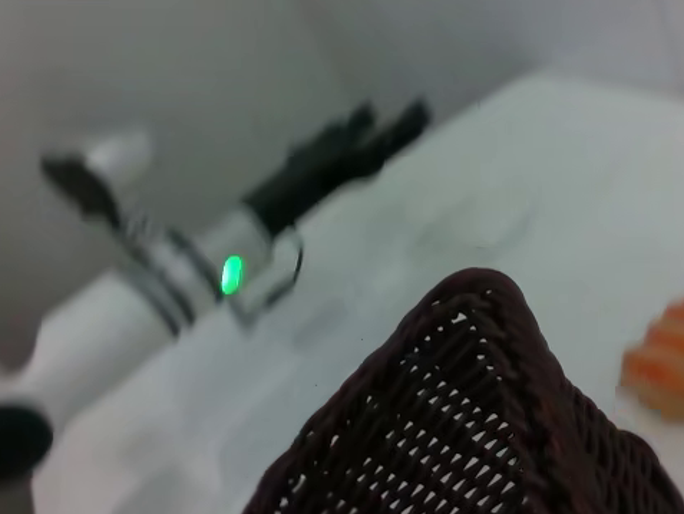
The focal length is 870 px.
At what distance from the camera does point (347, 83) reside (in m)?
1.40

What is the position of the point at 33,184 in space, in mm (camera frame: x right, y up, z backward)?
(-402, 96, -1171)

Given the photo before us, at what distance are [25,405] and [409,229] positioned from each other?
349 millimetres

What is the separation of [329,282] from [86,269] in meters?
0.64

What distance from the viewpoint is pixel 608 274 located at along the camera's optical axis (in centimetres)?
55.1

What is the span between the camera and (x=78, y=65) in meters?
1.14

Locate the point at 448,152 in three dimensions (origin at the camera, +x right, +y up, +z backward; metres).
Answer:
(0.098, 0.096, -0.793)

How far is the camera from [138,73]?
117.5cm

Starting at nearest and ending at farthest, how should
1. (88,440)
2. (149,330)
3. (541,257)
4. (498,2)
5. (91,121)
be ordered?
(149,330) → (541,257) → (88,440) → (498,2) → (91,121)

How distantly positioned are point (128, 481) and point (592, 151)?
424 mm

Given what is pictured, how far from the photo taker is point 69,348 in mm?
490

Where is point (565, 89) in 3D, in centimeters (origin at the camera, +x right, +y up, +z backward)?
(20.6, 15.4, -78.7)

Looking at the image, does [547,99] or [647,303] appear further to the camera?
[547,99]

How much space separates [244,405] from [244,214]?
0.523 ft

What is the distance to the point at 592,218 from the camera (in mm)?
607

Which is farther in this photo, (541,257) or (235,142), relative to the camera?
(235,142)

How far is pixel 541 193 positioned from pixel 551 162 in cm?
4.2

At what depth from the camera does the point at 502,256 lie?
0.62 metres

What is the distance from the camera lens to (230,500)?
0.56 meters

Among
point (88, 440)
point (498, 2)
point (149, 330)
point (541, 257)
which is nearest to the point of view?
point (149, 330)

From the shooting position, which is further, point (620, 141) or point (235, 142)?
point (235, 142)

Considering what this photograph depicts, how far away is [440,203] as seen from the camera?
724 millimetres

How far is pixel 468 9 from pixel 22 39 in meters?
0.56
